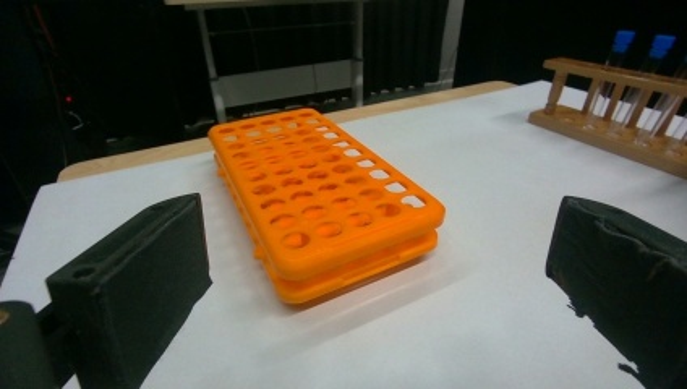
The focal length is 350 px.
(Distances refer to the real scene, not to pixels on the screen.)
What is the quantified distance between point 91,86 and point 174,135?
0.47 metres

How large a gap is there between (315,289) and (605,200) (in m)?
0.30

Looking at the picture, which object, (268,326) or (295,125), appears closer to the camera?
(268,326)

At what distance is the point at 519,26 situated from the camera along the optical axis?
124.4 cm

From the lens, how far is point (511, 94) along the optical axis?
1.996ft

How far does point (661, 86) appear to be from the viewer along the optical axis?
36.3cm

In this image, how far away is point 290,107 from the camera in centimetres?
228.6

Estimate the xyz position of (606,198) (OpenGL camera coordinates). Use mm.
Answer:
(255, -3, -338)

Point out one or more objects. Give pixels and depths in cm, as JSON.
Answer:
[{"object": "wooden rack", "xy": [618, 114], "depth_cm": 46.1}]

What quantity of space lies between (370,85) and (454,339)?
243.8cm

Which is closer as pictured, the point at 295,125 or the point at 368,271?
the point at 368,271

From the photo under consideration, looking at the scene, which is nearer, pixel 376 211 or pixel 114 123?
pixel 376 211

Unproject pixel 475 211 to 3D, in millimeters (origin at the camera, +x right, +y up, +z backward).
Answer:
(121, -15, -323)

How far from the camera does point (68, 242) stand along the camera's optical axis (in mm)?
295

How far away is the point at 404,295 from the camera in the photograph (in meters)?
0.24

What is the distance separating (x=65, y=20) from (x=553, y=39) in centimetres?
193.8

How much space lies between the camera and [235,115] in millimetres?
2123

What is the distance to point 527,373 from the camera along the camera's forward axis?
0.19m
